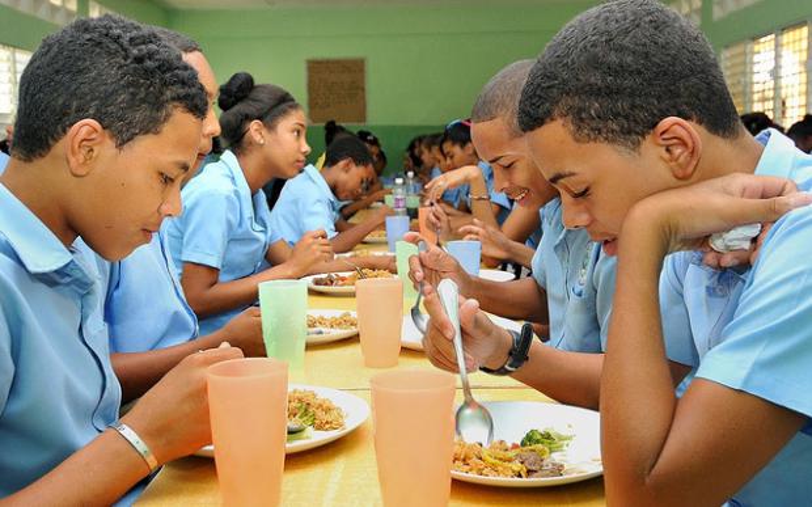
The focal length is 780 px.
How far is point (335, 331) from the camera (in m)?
1.648
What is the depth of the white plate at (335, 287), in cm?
229.4
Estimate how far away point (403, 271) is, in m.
2.000
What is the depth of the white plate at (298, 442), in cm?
111.8
